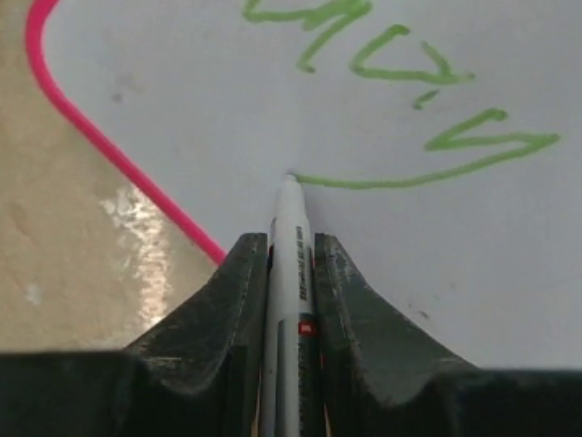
range point <495, 143> to point <268, 4> (m): 0.067
depth offset point <268, 4> relative to point <252, 301> (m): 0.055
front-most of point <548, 52>, point <62, 76>: point <548, 52>
camera depth of point <237, 394> (m): 0.074
camera range to point <226, 76> (m): 0.171
point <495, 143> distance to camera (m): 0.158
